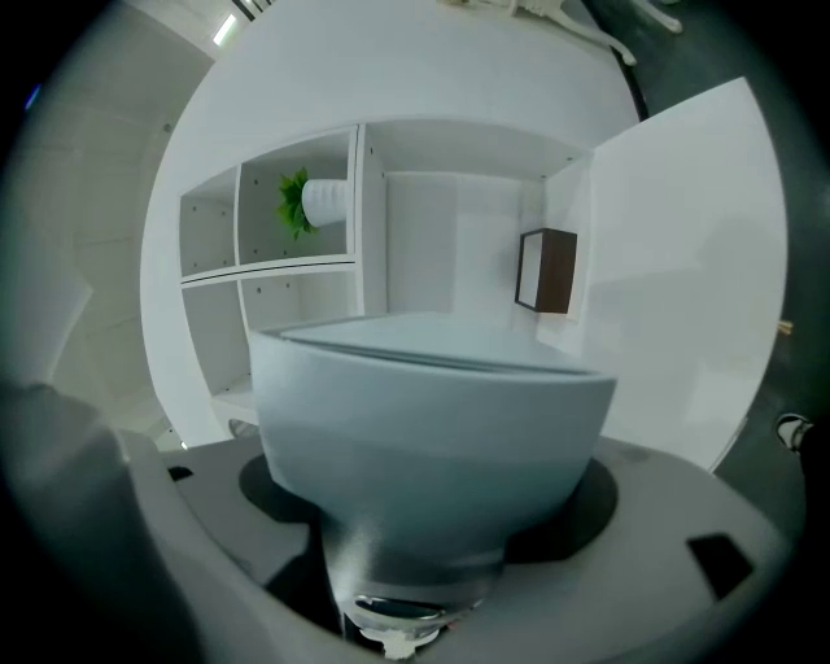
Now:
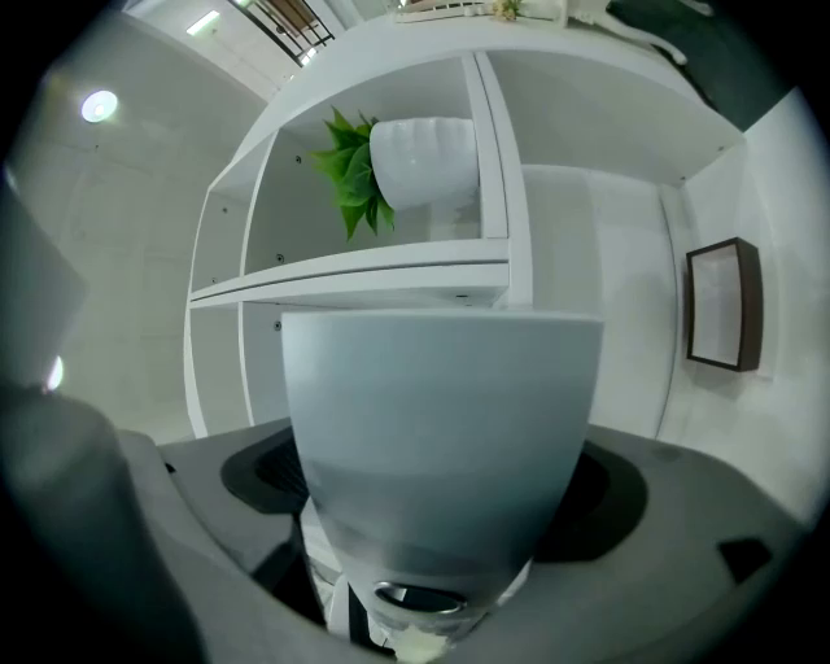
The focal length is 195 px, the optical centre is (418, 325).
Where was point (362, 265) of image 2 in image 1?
[304, 262]
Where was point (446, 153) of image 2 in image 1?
[337, 206]
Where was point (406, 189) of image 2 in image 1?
[321, 221]
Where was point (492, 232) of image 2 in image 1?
[349, 249]
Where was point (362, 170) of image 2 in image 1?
[300, 217]
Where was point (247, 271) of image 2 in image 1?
[240, 262]
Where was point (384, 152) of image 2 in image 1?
[309, 205]
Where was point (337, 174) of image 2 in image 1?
[289, 219]
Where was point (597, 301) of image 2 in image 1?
[451, 264]
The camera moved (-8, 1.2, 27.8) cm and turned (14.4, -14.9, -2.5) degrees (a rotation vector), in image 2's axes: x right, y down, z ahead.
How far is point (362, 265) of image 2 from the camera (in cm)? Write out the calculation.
In image 1: (304, 262)
Lens distortion: too large to triangulate
Estimated depth ≈ 15.1 cm
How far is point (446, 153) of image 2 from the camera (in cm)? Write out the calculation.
In image 1: (337, 206)
Lens distortion: too large to triangulate
Estimated depth ≈ 14.7 cm
